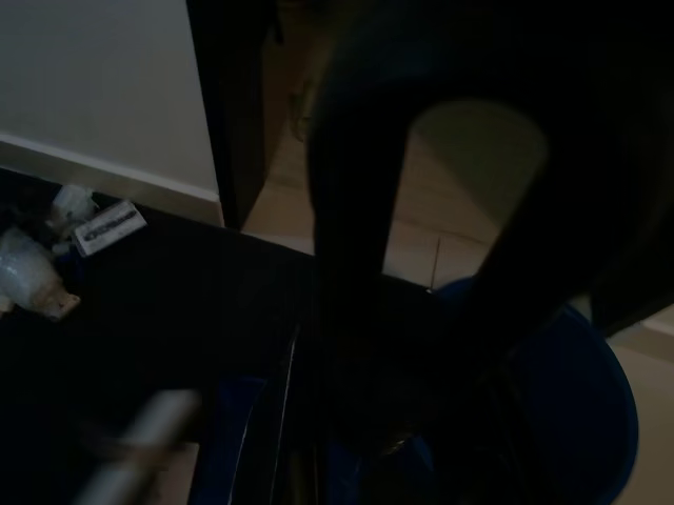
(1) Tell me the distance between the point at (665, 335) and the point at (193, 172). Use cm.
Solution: Roughly 86.0 cm.
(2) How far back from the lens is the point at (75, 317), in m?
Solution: Depth: 0.682 m.
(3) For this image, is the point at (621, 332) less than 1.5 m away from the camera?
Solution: yes
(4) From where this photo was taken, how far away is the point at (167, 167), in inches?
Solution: 28.6 in from the camera.
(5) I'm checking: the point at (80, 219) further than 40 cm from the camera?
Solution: yes
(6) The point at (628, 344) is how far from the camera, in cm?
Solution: The point at (628, 344) sits about 78.5 cm away.
